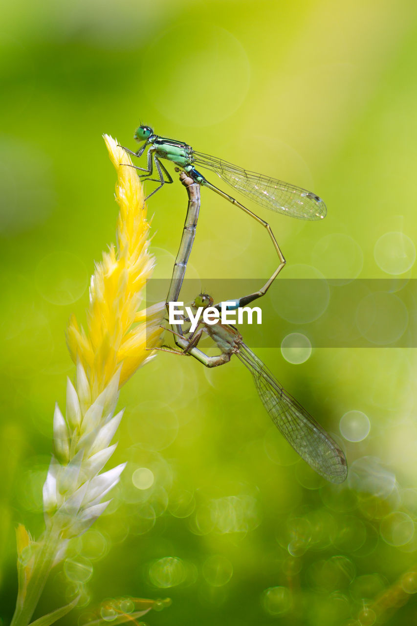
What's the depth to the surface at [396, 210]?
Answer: 5.8 cm
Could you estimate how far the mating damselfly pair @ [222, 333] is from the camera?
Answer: 4.8 cm
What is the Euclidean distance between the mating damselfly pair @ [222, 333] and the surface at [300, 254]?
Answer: 1.7 cm
